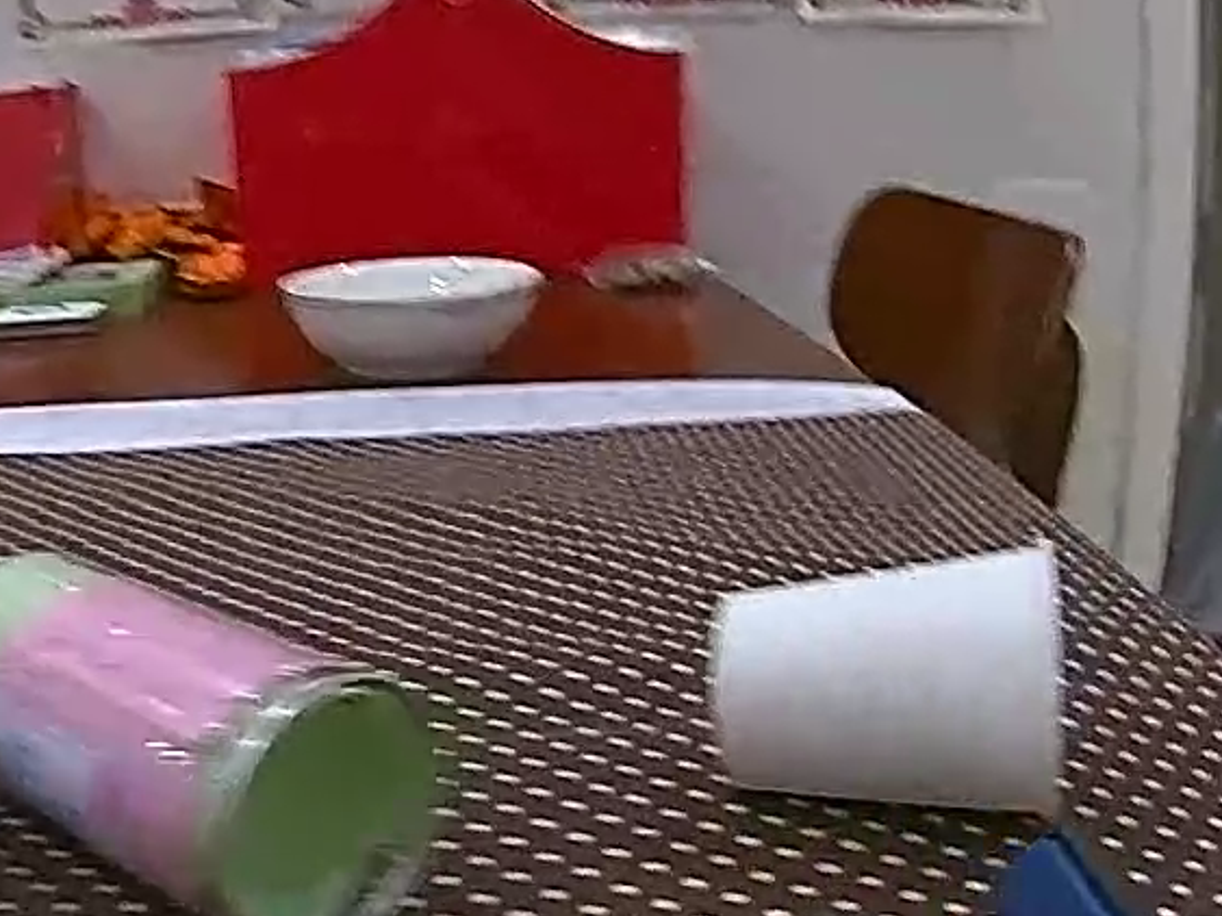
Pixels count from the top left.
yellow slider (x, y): No yellow slider in this image
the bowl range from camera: 817 millimetres
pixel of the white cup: [899, 687]
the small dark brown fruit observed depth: Small dark brown fruit not visible
